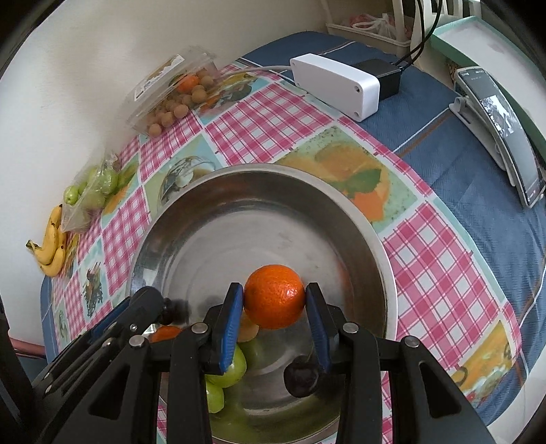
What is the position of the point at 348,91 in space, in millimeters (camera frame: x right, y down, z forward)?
(75, -131, 172)

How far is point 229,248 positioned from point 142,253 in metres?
0.093

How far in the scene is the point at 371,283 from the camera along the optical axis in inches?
4.57

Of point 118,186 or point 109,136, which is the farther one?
point 109,136

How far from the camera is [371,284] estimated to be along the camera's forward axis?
116 mm

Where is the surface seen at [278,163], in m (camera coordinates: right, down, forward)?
(0.005, -0.058, 0.202)

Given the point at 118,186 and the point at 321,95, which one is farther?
the point at 118,186

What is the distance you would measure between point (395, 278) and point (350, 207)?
0.209 ft

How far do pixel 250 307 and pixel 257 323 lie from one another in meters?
0.012

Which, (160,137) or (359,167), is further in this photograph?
(160,137)

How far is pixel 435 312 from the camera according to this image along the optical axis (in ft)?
0.360

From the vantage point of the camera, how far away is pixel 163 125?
1.000ft

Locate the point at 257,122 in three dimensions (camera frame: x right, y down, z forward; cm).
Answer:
(-1.8, -12.1, 23.5)

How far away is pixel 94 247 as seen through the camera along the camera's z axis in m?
0.274

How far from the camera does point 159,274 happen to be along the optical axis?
191mm

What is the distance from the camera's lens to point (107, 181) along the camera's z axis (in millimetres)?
281

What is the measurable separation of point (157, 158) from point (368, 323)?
33.1 centimetres

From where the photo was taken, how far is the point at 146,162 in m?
0.288

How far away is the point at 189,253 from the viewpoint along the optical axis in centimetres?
19.5

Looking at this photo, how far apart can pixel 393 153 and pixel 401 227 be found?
74mm

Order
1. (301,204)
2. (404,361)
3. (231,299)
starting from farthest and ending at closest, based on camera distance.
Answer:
(301,204)
(231,299)
(404,361)

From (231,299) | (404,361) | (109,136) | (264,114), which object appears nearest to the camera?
(404,361)

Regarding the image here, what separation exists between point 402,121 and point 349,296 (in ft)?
0.617
